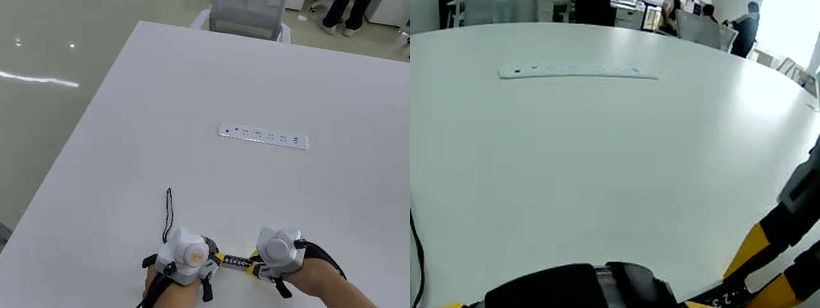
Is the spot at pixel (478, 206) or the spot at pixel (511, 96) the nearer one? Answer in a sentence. Looking at the spot at pixel (478, 206) and the spot at pixel (511, 96), what sits nearer the lens is the spot at pixel (478, 206).
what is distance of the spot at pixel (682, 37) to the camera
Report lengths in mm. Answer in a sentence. In this image, the depth of the spot at pixel (682, 37) is roughly 1381 millimeters.
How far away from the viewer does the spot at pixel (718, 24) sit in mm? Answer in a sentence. The camera sees the spot at pixel (718, 24) at a depth of 1527 millimeters.
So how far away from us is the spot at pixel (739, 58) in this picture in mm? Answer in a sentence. The spot at pixel (739, 58) appears at a camera distance of 1234 millimeters.
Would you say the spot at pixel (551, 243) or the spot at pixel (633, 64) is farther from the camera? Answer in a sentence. As for the spot at pixel (551, 243) and the spot at pixel (633, 64), the farther away is the spot at pixel (633, 64).
